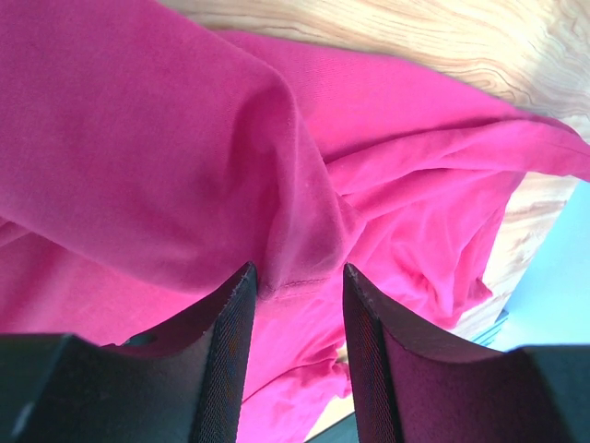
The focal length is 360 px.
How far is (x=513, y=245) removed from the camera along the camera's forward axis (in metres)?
0.501

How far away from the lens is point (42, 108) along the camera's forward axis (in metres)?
0.101

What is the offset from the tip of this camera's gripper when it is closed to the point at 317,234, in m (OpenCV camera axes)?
(0.008, -0.016, 0.004)

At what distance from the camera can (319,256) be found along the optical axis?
0.517 feet

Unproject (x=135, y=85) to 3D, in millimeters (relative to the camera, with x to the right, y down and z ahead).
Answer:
(-52, -44, 113)

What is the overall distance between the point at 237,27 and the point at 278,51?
0.018 metres

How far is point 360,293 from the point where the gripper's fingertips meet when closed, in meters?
0.044

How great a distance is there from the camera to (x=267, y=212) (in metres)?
0.145

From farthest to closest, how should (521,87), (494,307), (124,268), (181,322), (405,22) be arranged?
(494,307)
(521,87)
(405,22)
(124,268)
(181,322)

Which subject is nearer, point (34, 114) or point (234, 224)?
point (34, 114)

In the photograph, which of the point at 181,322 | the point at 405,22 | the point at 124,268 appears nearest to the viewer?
the point at 181,322

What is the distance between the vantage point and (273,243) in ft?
0.467

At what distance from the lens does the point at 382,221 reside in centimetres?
23.8

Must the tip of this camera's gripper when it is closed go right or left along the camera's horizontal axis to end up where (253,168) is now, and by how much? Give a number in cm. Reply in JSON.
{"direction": "left", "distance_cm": 1.8}

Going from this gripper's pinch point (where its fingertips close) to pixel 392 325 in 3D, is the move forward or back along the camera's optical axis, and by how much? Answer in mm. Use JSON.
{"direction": "back", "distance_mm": 65}

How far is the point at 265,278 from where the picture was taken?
149 millimetres

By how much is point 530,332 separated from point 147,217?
777mm

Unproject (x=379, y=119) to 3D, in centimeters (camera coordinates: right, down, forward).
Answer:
(4.3, -5.7, 19.8)

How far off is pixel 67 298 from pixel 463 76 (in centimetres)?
25.6

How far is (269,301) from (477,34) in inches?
8.25

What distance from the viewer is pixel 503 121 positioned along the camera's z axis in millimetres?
264

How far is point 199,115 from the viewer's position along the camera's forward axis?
12.9 cm

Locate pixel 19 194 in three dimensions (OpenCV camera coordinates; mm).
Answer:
(-82, -9, 104)

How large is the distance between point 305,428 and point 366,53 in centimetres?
35.4

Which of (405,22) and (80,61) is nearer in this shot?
(80,61)

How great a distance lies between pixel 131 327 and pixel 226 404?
9.6 cm

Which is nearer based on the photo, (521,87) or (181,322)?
(181,322)
